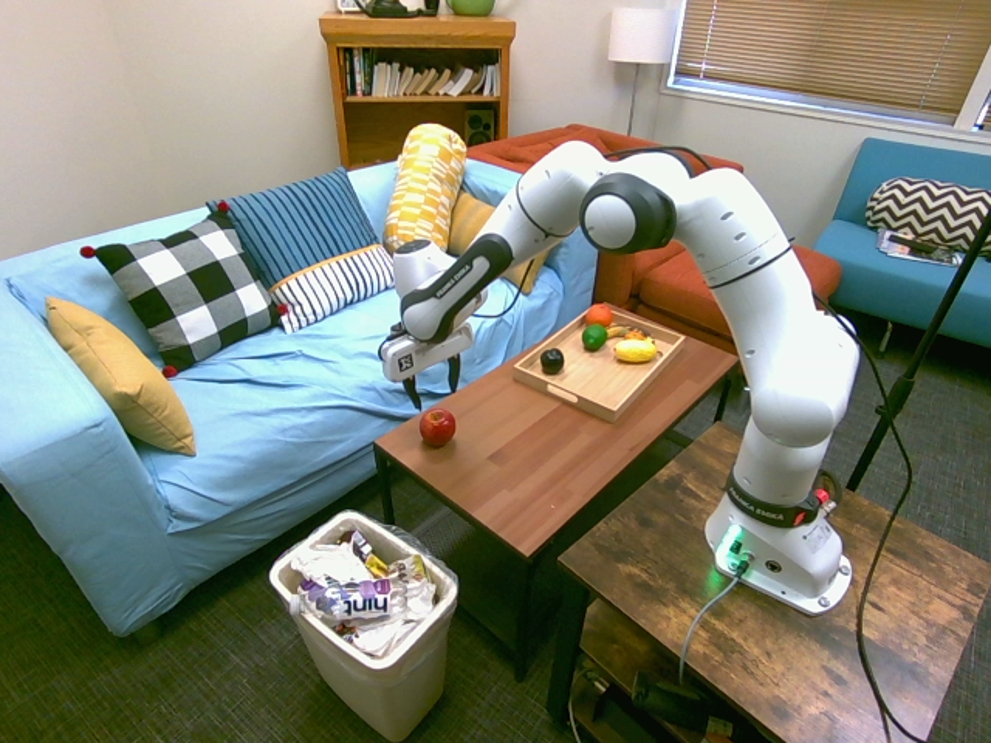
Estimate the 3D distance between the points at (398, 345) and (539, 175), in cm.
44.7
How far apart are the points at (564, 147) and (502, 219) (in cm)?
13.5
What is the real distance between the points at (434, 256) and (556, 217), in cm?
28.8
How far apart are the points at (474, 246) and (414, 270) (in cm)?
19.8
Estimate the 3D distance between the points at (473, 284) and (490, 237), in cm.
7.9
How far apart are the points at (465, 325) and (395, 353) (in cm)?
15.8
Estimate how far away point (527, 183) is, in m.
0.892
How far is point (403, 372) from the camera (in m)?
1.197
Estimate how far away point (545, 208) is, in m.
0.876
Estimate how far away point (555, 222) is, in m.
0.888
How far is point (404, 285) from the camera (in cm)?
111.3
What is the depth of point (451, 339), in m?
1.240
